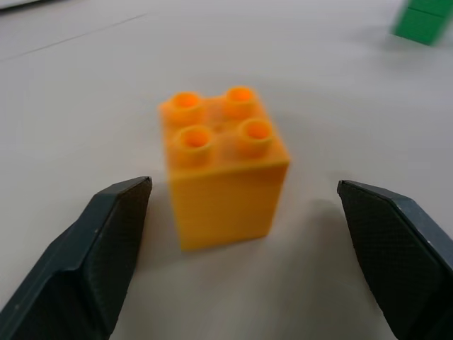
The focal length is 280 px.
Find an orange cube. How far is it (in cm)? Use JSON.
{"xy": [227, 156], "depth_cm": 7.3}
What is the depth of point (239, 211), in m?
0.082
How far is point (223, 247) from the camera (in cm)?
9.3
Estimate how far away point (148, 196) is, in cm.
9.8
